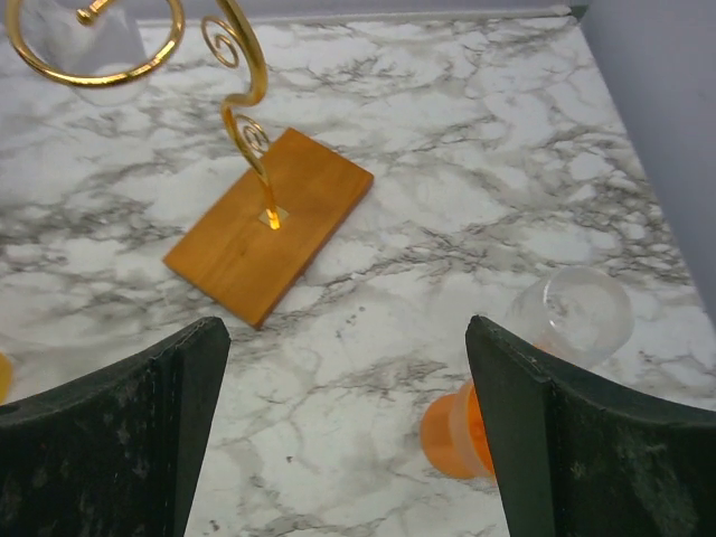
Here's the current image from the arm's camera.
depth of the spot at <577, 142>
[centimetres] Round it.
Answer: roughly 55 centimetres
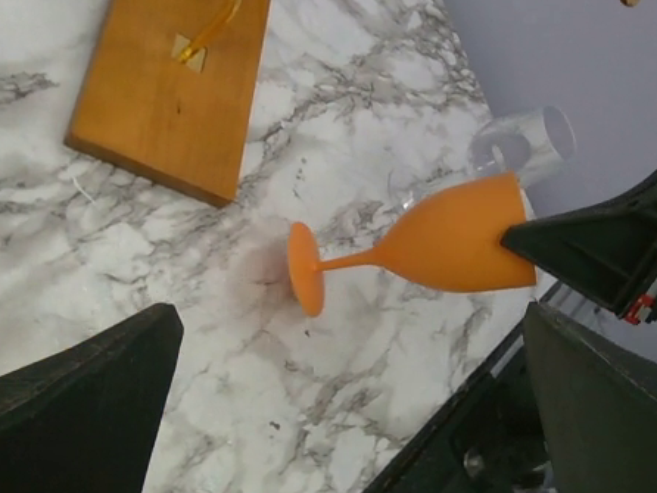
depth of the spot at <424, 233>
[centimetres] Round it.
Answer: roughly 39 centimetres
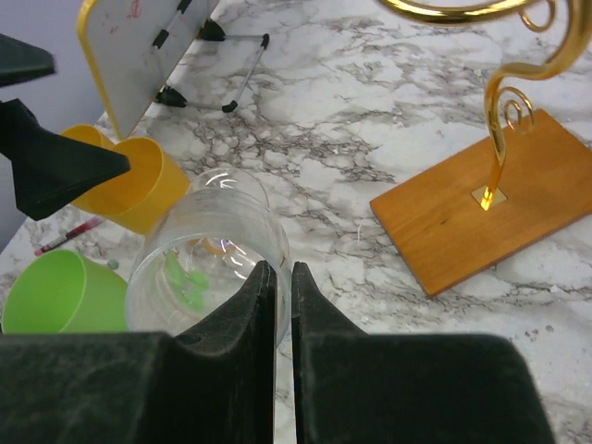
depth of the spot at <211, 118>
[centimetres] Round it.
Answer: roughly 56 centimetres
